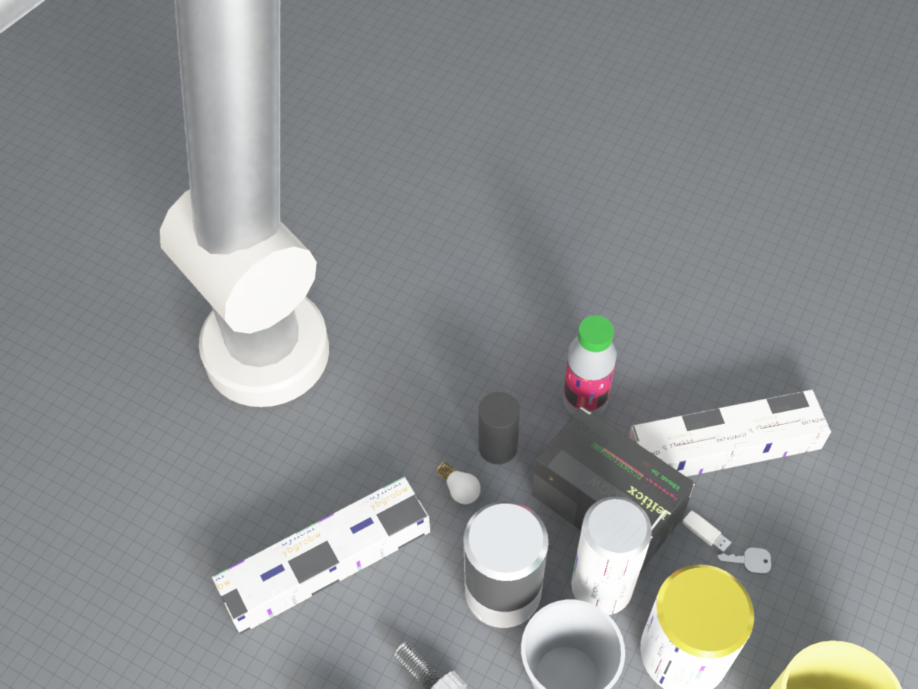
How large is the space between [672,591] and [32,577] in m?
0.56

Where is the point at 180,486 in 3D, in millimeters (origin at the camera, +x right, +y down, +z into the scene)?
(-257, 131, 1050)

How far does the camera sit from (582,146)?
126.4 cm

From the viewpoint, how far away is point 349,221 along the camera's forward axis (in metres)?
1.21

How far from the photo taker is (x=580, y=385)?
103.4 centimetres

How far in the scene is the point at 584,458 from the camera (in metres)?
0.98

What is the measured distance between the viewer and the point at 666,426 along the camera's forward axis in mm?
1036

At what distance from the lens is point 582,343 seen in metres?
0.99

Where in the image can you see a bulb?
[460,484]

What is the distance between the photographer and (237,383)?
1.07m

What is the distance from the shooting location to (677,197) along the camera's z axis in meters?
1.22

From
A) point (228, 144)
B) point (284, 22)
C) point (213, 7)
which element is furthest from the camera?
point (284, 22)

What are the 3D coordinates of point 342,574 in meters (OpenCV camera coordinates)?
(-0.101, 0.200, 0.991)

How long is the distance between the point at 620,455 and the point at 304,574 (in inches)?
11.29

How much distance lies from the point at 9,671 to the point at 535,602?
44.7cm

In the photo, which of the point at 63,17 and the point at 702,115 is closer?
the point at 702,115

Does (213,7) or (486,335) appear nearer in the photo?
(213,7)

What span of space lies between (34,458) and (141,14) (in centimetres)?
60.0

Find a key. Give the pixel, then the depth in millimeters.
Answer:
(750, 560), 1001 millimeters
